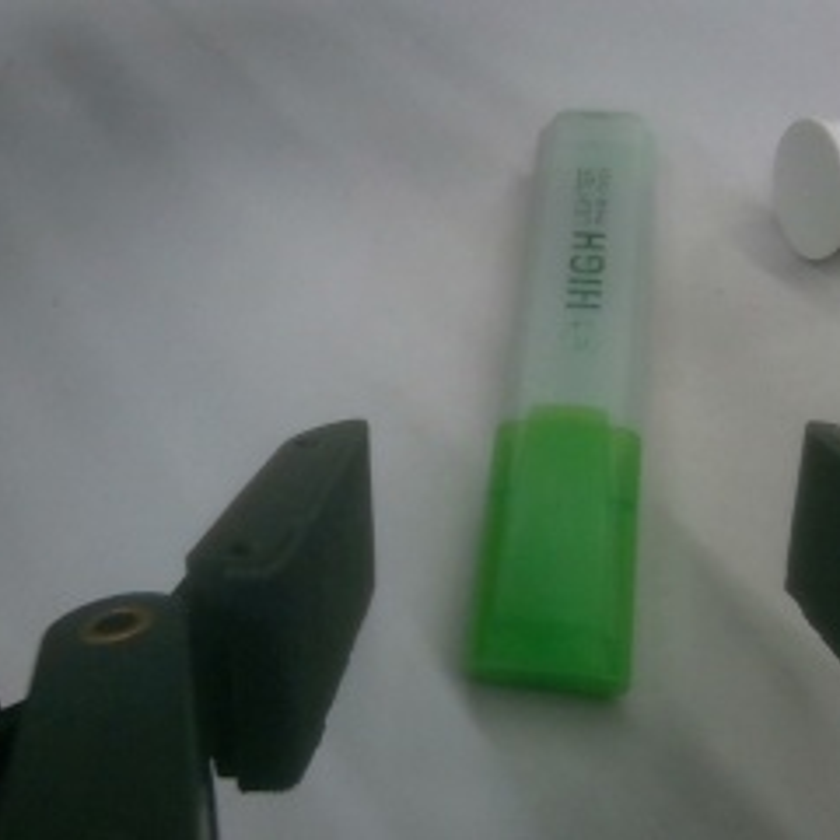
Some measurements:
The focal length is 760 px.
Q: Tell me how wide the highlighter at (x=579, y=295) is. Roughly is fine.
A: around 2 centimetres
